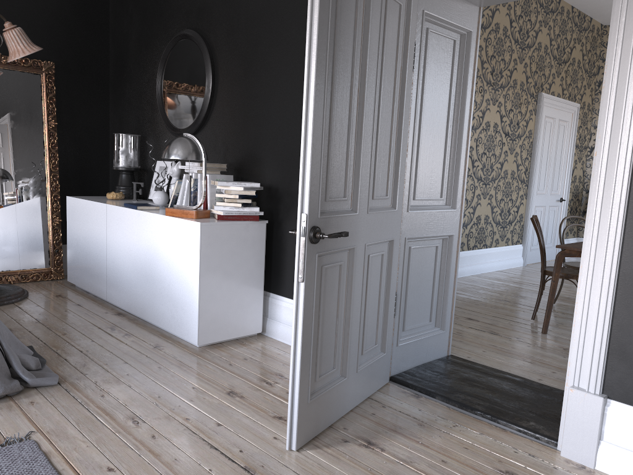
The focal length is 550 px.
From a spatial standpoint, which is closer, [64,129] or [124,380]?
[124,380]

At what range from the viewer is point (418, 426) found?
281cm

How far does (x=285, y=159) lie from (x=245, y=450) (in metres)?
2.14

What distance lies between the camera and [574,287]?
6.79m

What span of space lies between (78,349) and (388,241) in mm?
2186

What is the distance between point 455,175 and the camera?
365 centimetres

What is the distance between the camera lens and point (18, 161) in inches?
211

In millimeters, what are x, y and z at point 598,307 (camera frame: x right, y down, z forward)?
(1254, 261, 2440)

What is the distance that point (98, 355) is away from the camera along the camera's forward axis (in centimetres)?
355

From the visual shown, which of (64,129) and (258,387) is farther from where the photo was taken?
(64,129)

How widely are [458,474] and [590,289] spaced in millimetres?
1014

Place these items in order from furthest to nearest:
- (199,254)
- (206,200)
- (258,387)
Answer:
(206,200) → (199,254) → (258,387)

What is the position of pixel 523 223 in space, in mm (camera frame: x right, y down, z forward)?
(3083, -370, 8147)

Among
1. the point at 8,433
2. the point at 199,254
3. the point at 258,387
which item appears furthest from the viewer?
the point at 199,254

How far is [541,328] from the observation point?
4.79 m

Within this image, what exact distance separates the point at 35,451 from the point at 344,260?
161 centimetres

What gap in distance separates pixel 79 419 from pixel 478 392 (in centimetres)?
218

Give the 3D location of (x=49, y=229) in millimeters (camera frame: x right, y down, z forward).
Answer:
(-2715, -196, 5565)

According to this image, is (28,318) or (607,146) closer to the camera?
(607,146)

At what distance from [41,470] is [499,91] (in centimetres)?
670

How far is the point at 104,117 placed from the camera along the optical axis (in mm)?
5972

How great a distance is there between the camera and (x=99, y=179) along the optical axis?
6.03m

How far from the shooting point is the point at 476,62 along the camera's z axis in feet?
11.8
